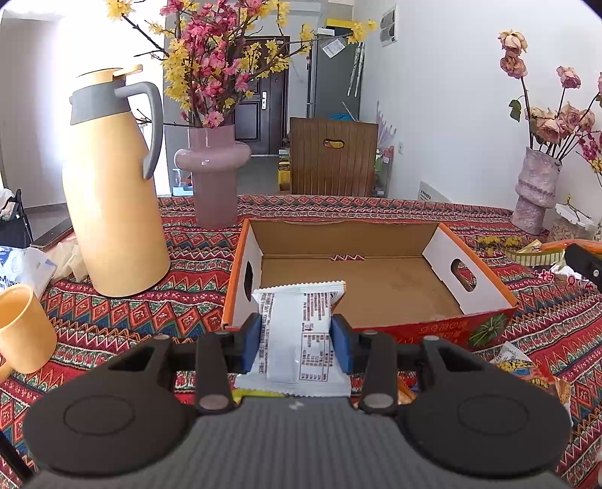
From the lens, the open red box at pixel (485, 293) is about 30.8 centimetres away.
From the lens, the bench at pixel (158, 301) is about 34.9 centimetres away.
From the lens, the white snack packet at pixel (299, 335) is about 13.1 centimetres away.
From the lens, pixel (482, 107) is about 92.8 centimetres away.
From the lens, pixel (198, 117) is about 43.0 centimetres away.
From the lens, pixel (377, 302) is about 36.9 centimetres away.
